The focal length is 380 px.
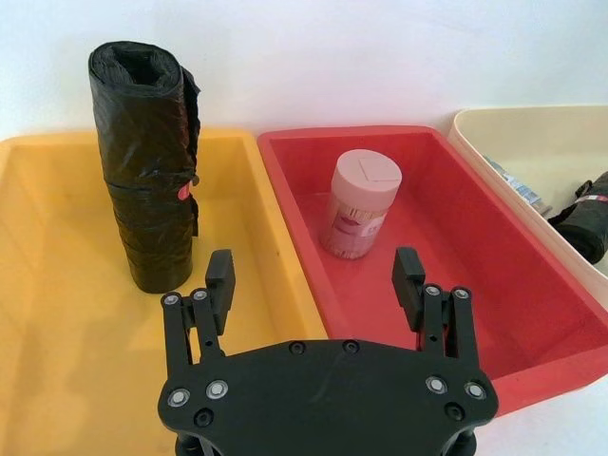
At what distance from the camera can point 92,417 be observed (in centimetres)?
21.6

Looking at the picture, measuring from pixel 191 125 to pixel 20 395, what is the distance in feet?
0.60

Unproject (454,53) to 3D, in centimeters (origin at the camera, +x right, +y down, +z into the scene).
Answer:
(14.1, -16.4, 34.5)

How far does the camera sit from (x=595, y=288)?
0.26m

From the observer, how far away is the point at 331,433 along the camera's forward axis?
0.326 feet

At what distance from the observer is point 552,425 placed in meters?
0.27

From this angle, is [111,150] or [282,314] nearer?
[111,150]

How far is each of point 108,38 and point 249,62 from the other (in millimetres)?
94

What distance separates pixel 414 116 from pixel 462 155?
0.204 feet

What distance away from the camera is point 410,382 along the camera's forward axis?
0.361ft

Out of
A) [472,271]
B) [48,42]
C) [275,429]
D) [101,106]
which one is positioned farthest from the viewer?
[472,271]

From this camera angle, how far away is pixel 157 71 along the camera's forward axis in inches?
7.23

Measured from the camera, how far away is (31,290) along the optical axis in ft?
0.82

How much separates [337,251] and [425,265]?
8.6 cm

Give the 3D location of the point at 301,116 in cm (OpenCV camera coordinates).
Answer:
(-0.1, -10.0, 33.0)

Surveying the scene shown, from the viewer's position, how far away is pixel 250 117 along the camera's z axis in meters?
0.31

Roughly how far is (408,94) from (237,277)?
0.772ft

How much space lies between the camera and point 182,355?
13.8cm

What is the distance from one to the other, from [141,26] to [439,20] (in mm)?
239

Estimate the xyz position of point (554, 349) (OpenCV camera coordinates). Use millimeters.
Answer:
(186, 89, 274)

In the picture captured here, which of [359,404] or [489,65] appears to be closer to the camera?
[359,404]

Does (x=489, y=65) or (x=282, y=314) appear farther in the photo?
(x=489, y=65)

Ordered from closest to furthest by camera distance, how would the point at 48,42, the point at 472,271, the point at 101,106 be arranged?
the point at 101,106 → the point at 48,42 → the point at 472,271
